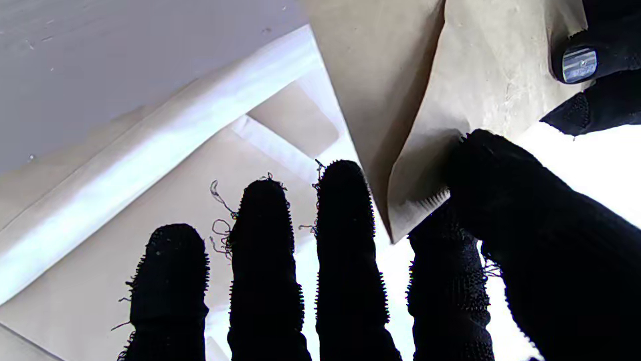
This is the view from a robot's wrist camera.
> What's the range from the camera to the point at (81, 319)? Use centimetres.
Around 51.8 cm.
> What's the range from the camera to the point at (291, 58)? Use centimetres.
The point at (291, 58) sits about 58.5 cm away.
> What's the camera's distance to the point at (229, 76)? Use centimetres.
Its depth is about 56.1 cm.
